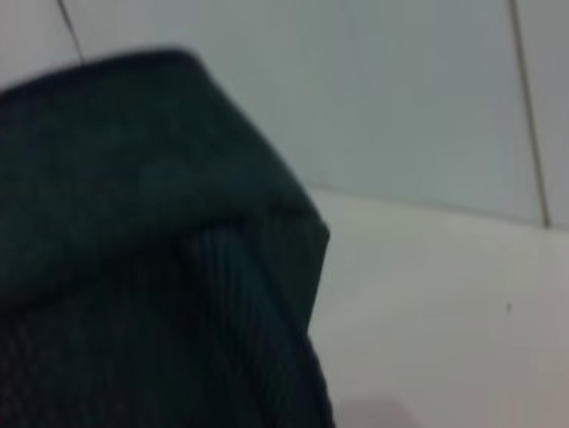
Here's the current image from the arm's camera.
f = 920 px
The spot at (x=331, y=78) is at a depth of 49.8 centimetres.
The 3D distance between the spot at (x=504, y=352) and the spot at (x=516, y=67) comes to 12.9 centimetres.
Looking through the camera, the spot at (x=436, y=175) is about 48.3 centimetres away.
